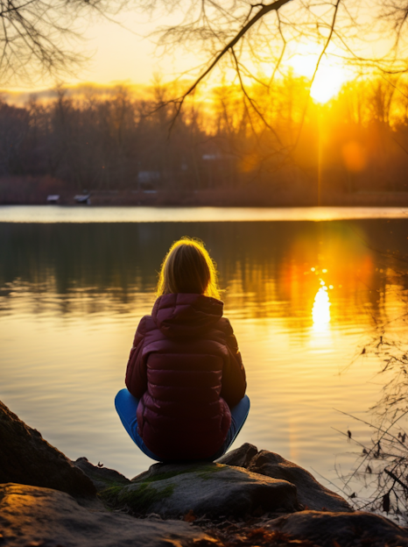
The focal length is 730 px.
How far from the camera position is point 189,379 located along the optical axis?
3.74m

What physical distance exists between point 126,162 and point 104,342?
66959 mm

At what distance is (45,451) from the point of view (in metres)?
3.82

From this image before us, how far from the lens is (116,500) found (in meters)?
3.97

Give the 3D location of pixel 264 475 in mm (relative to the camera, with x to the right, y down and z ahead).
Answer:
(350, 1163, 4236)

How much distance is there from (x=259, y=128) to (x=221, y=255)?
1699 cm

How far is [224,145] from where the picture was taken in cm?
550

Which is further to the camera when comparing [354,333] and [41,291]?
[41,291]

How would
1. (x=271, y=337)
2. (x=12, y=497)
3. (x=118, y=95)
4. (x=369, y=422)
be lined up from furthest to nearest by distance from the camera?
1. (x=118, y=95)
2. (x=271, y=337)
3. (x=369, y=422)
4. (x=12, y=497)

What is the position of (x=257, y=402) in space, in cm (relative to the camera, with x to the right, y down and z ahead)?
(56, 134, 760)

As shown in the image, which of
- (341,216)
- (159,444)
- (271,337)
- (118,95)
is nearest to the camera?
(159,444)

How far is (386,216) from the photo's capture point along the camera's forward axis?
38.1m

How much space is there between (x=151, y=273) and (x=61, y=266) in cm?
330

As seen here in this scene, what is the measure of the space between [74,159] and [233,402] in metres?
74.0

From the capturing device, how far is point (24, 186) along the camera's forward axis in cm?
7504

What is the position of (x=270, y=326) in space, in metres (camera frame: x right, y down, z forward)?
(1.06, 0.84, 11.58)

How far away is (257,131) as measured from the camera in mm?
5692

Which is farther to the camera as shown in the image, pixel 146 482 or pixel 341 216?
pixel 341 216

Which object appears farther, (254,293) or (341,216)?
(341,216)

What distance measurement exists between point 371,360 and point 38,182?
70.8 metres

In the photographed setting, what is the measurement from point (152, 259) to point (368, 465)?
16.7 m

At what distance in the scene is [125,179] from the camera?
76739 millimetres

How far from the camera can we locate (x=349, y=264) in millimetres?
20565
